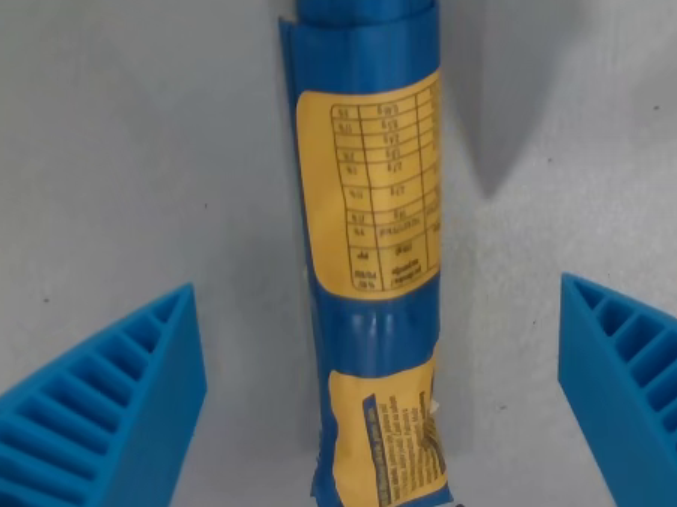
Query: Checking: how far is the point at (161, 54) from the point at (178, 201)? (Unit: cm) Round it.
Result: 4
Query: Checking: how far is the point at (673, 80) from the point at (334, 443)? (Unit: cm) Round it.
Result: 13
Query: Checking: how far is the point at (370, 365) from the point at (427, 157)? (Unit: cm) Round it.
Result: 5
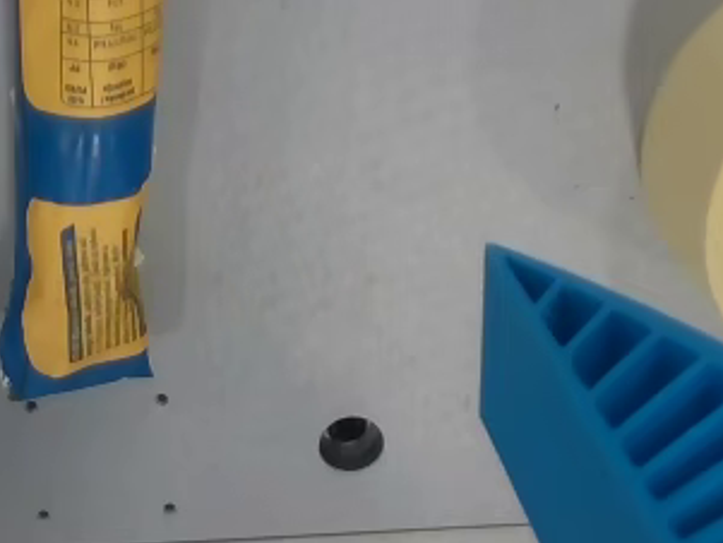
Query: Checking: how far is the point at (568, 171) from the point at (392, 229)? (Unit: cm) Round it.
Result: 5
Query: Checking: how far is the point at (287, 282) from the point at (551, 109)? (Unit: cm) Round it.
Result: 8
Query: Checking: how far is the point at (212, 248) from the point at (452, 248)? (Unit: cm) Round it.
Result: 6
